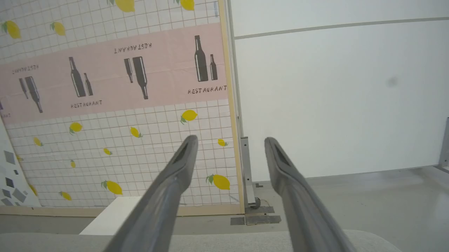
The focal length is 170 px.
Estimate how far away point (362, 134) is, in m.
0.96
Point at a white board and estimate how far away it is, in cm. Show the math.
Location: (343, 86)
Opposite edges: (341, 28), (354, 173)
Apparent size = √((354 - 341)² + (173 - 28)²) = 146 px
Actual size ≈ 80.8 cm
Depth = focal length × actual size / apparent size = 170 × 80.8 / 146 = 94.1 cm
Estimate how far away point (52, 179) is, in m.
0.97
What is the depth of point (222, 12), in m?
0.69
